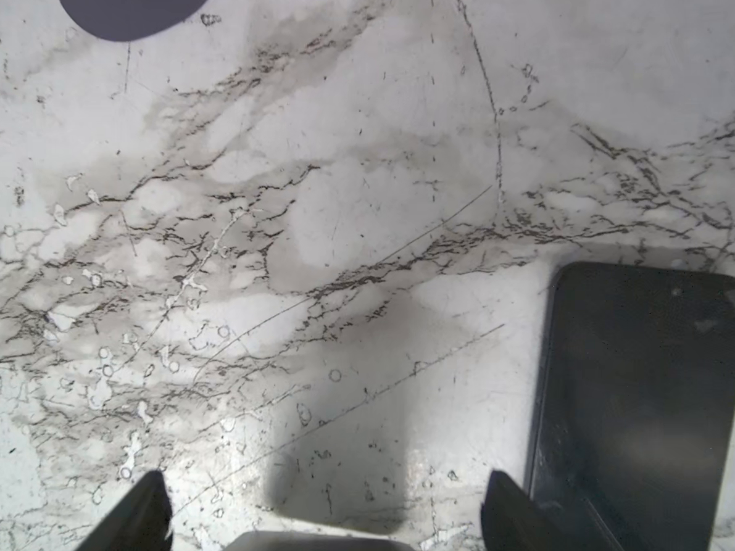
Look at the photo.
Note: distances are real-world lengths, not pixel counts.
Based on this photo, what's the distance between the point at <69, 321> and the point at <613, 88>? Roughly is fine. 10 inches
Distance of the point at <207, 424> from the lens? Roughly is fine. 7 inches
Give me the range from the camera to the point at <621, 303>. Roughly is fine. 7 inches
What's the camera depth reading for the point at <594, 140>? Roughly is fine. 7 inches
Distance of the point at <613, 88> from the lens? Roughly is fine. 7 inches
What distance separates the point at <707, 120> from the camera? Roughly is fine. 7 inches
